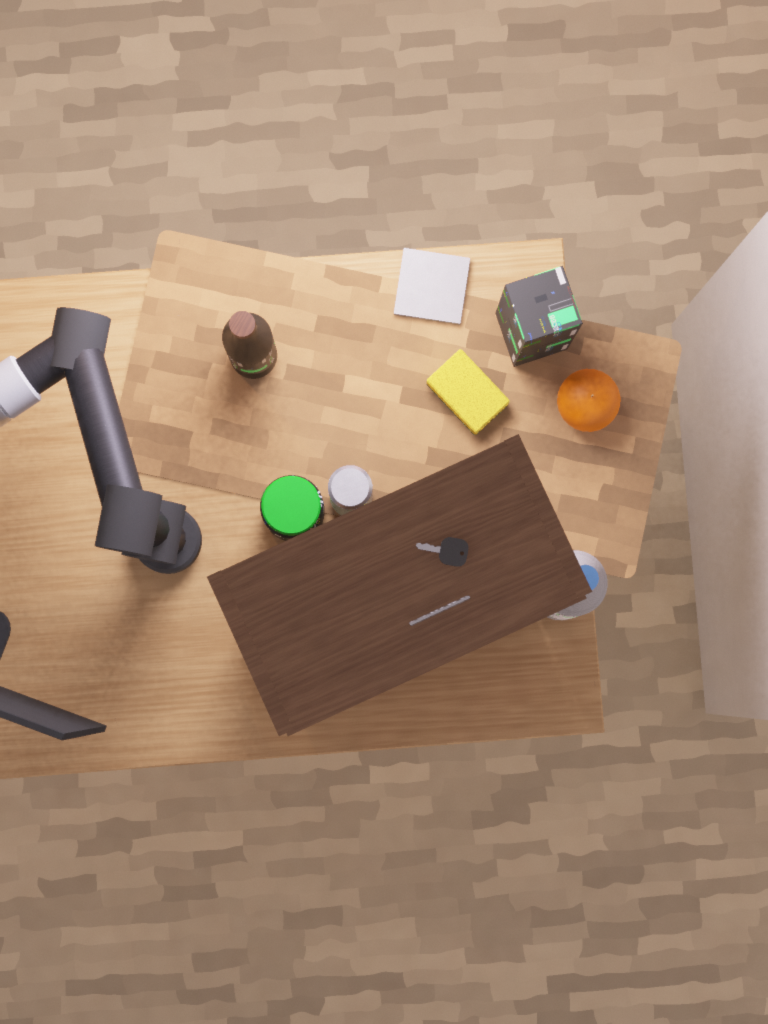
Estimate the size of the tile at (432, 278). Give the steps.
Physical size ≈ 8.5 cm
Edge pixels: (426, 319), (436, 253)
Apparent size = √((436 − 426)² + (319 − 253)²) = 67 px
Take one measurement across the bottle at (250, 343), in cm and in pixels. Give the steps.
Physical size ≈ 5.7 cm
Edge pixels: (226, 352), (272, 336)
Apparent size = √((272 − 226)² + (352 − 336)²) = 49 px
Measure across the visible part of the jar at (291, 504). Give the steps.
Physical size ≈ 7.6 cm
Edge pixels: (262, 518), (319, 492)
Apparent size = √((319 − 262)² + (518 − 492)²) = 63 px
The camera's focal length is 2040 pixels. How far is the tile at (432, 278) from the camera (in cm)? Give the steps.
Depth = focal length × physical size / apparent size = 2040 × 8.5 / 67 = 258.8 cm
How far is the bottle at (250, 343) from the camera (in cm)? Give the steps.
Depth = focal length × physical size / apparent size = 2040 × 5.7 / 49 = 237.3 cm
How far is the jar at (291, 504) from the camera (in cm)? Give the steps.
Depth = focal length × physical size / apparent size = 2040 × 7.6 / 63 = 246.1 cm
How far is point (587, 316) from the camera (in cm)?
340.4
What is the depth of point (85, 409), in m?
2.304
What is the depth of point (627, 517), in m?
2.562
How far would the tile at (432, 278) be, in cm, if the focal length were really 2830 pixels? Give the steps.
Depth = focal length × physical size / apparent size = 2830 × 8.5 / 67 = 359.0 cm
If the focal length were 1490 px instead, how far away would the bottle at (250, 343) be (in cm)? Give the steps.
Depth = focal length × physical size / apparent size = 1490 × 5.7 / 49 = 173.3 cm
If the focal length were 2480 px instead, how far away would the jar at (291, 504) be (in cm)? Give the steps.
Depth = focal length × physical size / apparent size = 2480 × 7.6 / 63 = 299.2 cm
